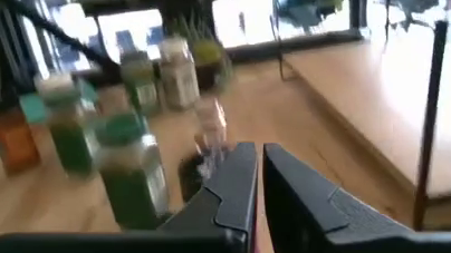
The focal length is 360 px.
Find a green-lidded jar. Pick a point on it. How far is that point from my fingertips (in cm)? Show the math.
Where the fingertips would meet: at (260, 156), depth ~ 10.9 cm
Green-lidded jar: at (127, 159), depth ~ 30.1 cm
Forward = object depth - fingertip depth = 30.1 - 10.9 = 19.2 cm
Right of the fingertips ~ -9.2 cm
Down from the fingertips ~ 3.6 cm
Total distance = sqrt(forward**2 + right**2 + down**2) = sqrt(19.2**2 + (-9.2)**2 + 3.6**2) = 21.6 cm
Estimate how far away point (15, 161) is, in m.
0.45
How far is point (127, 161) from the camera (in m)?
0.30
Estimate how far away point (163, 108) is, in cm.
59.0
